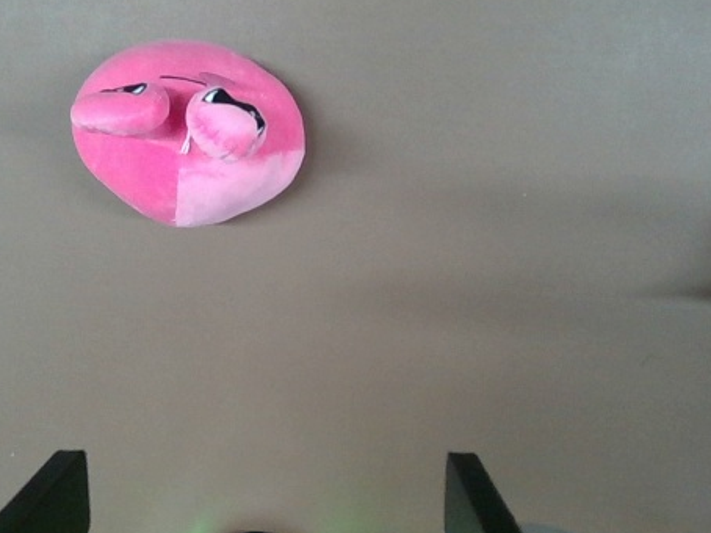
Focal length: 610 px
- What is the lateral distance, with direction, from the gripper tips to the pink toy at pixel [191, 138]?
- 0.069 m left
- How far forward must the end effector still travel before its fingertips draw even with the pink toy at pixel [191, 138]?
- 0.270 m
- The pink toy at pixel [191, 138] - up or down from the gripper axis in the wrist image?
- up
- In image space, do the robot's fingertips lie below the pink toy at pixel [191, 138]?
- yes
